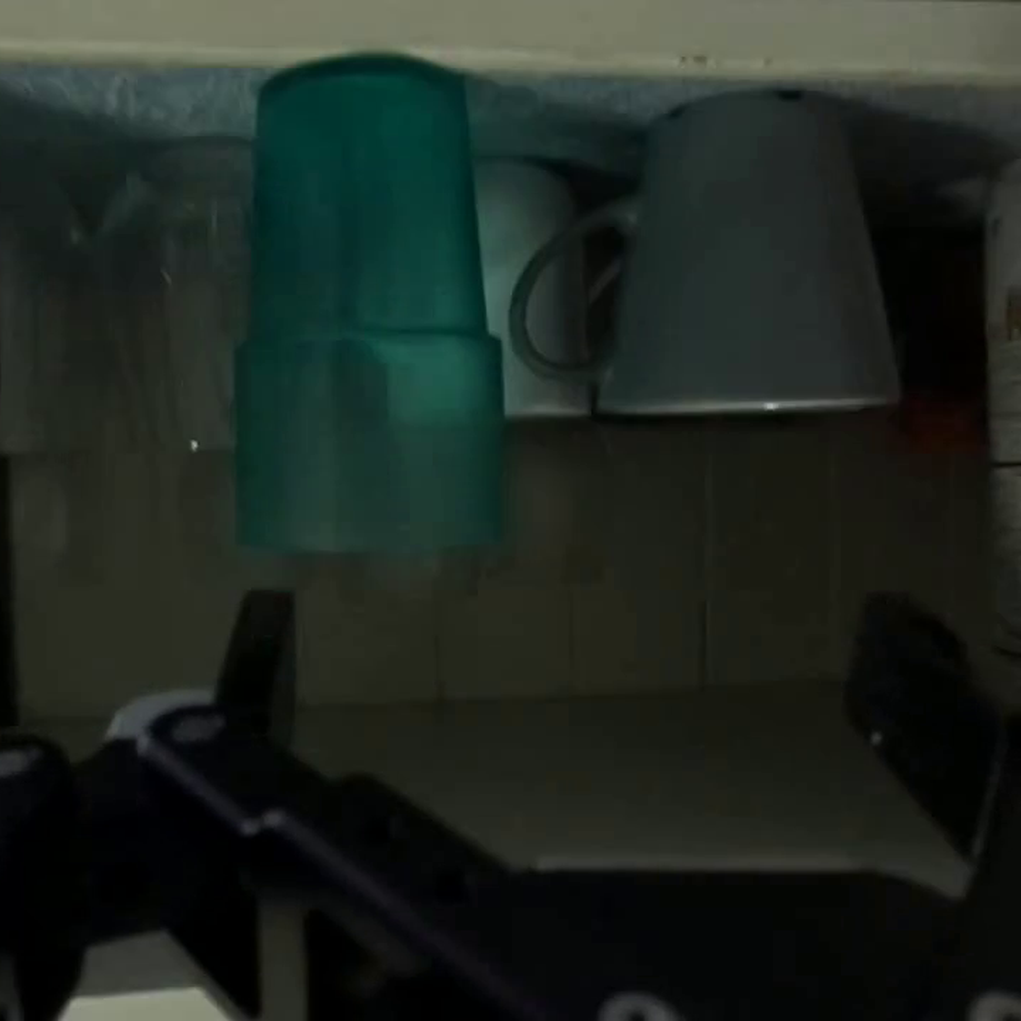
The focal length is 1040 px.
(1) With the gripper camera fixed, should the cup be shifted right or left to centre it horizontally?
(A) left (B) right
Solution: A
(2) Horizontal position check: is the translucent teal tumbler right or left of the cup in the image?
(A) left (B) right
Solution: A
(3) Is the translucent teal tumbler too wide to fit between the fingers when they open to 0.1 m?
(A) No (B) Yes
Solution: A
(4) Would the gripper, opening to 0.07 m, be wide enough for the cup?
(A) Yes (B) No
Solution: B
